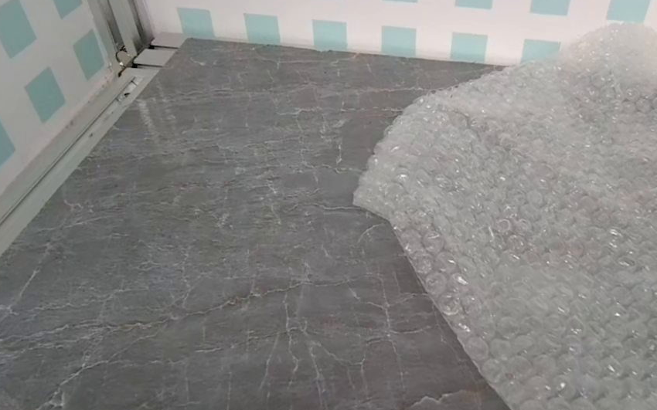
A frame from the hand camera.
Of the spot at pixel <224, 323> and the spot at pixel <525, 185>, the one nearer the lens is the spot at pixel <224, 323>.
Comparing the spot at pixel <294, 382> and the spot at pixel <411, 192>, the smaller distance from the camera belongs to the spot at pixel <294, 382>.
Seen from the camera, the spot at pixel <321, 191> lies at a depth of 303 mm.
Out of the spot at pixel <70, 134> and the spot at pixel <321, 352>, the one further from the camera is the spot at pixel <70, 134>.
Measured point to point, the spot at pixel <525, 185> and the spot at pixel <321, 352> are 151 mm apart.
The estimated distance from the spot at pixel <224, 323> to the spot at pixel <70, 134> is 246 mm.
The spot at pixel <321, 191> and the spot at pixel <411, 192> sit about 52 mm from each other.
